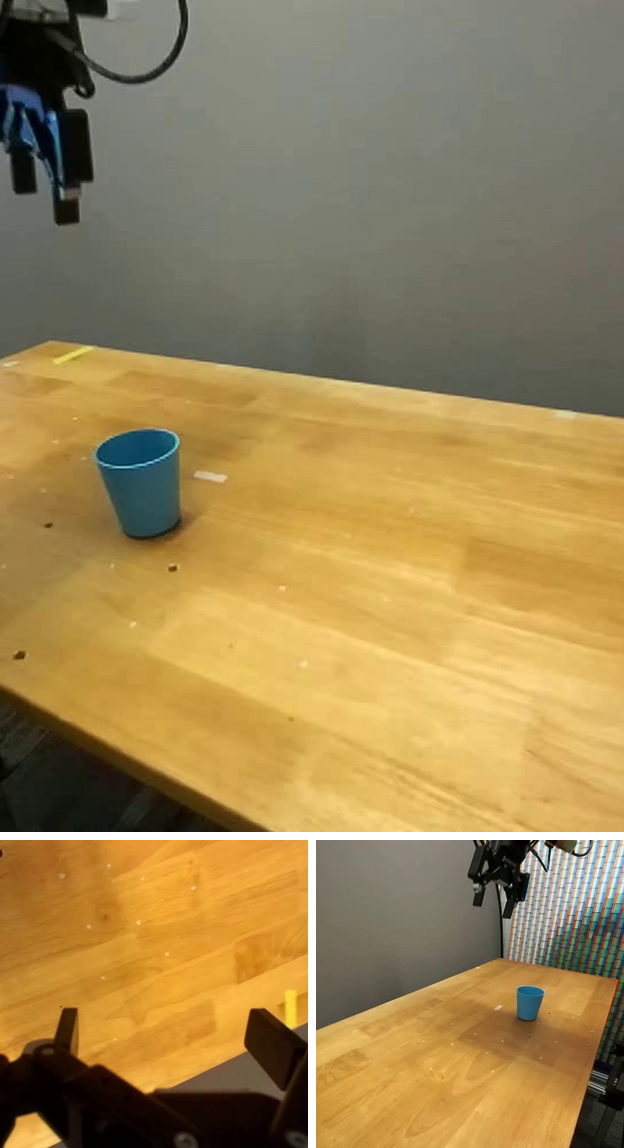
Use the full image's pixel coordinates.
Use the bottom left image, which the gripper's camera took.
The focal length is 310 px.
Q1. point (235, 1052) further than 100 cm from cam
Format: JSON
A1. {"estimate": false}

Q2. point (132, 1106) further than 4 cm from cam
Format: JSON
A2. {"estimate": true}

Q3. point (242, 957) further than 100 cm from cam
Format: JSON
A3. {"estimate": false}

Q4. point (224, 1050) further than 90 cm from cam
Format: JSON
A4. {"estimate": false}

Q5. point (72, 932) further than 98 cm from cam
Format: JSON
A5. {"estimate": false}

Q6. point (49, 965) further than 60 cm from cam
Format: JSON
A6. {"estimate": false}

